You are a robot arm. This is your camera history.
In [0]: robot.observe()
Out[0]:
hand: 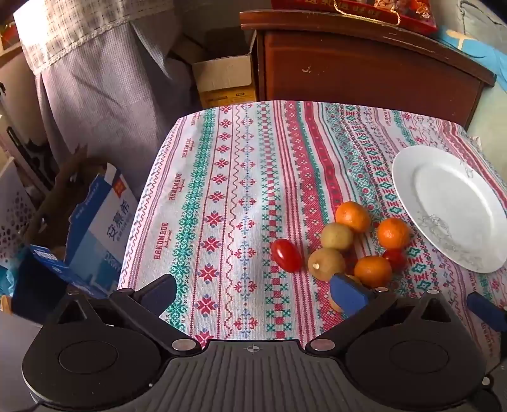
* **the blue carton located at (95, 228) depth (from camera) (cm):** 37.0
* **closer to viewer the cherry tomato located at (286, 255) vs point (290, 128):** cherry tomato located at (286, 255)
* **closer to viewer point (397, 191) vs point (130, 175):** point (397, 191)
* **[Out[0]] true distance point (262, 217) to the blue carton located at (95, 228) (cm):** 34.0
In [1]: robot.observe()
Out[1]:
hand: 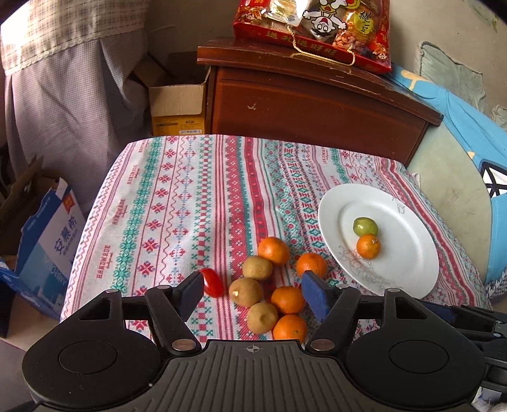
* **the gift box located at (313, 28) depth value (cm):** 39.6
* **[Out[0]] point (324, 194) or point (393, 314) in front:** point (393, 314)
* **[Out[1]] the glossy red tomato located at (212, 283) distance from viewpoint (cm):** 20.7
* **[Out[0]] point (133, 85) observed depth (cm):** 35.4
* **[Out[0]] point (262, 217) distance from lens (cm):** 22.2
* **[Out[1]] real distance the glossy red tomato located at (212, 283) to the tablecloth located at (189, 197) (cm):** 13.3
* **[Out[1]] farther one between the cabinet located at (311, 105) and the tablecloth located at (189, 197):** cabinet
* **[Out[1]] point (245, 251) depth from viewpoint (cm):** 25.5
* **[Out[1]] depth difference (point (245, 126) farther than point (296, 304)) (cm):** 19.4
